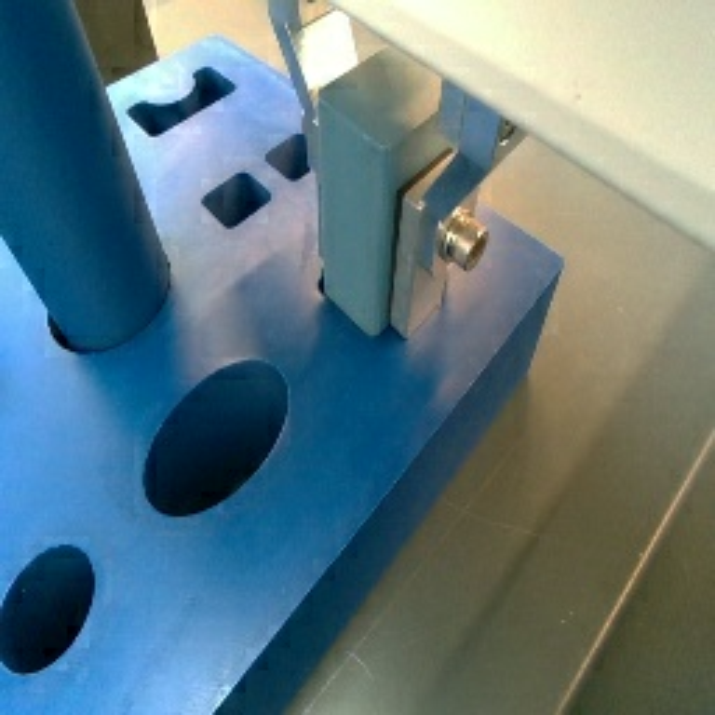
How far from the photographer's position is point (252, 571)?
0.355 feet

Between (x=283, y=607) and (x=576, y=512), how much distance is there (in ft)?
0.388

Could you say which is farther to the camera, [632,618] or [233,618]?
[632,618]

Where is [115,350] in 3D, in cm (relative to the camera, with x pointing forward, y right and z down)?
(14.4, -7.7, -0.2)

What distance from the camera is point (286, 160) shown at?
206 millimetres

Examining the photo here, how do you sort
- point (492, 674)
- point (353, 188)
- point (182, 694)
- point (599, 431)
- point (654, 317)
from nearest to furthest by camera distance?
point (182, 694), point (353, 188), point (492, 674), point (599, 431), point (654, 317)

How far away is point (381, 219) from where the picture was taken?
0.116 metres

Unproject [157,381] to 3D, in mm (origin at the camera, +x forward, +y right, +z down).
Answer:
(137, -60, 5)

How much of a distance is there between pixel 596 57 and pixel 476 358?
8.3 centimetres

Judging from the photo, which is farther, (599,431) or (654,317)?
(654,317)

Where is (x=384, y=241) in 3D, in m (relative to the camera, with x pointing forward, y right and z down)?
(0.121, 0.010, -0.025)

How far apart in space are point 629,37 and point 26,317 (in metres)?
0.182

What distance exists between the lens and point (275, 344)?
0.143m

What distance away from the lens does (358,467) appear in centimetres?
12.2

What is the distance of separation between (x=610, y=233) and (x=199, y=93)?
23.0cm

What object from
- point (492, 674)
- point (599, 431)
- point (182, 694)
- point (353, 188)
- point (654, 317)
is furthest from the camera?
point (654, 317)

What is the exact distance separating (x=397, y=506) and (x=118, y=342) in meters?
0.100

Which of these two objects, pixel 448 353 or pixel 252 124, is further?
pixel 252 124

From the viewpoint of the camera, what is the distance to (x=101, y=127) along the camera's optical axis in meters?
0.130

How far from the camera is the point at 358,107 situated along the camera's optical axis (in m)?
0.111

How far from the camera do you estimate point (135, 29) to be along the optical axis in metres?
0.333

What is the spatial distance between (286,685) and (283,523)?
3.9 centimetres

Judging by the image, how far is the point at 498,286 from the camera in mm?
153
